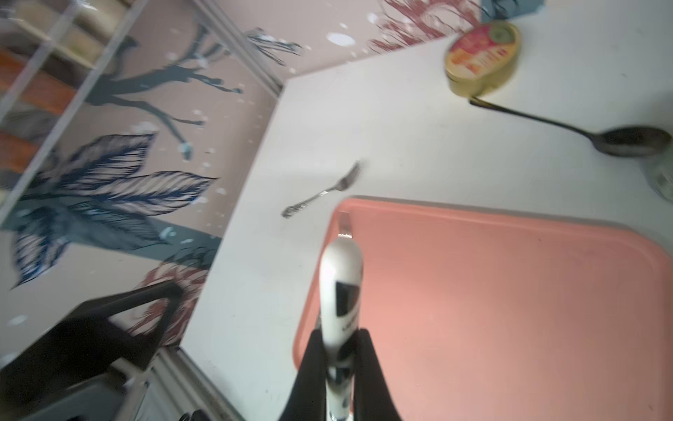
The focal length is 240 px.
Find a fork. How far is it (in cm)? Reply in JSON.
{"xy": [344, 183], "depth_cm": 44.7}
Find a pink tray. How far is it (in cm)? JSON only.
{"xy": [515, 314], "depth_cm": 25.8}
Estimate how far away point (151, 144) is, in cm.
51.7
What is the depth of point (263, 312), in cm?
44.4
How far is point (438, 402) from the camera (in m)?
0.267
